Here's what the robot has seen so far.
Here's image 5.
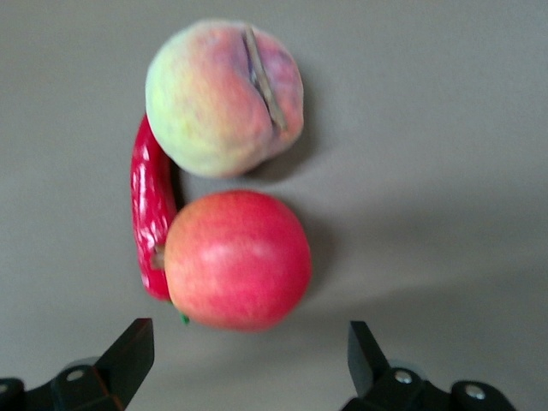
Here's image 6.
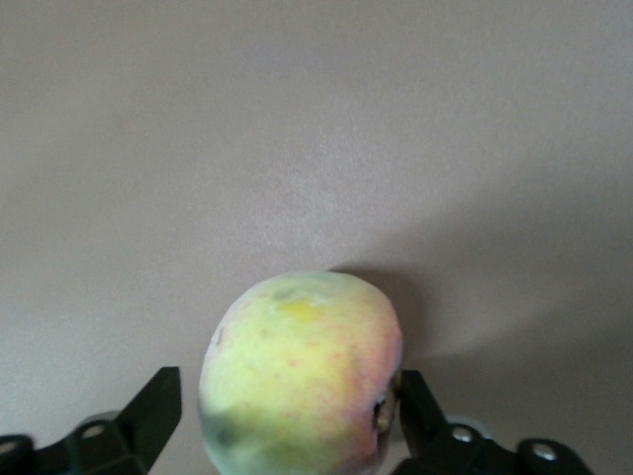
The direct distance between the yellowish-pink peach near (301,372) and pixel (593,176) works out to 13.0 cm.
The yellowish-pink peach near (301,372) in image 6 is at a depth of 11.3 cm.
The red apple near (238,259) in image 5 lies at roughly 14.5 cm from the camera.
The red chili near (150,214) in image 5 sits 19.8 cm from the camera.
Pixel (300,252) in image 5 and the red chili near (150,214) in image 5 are 9.8 cm apart.
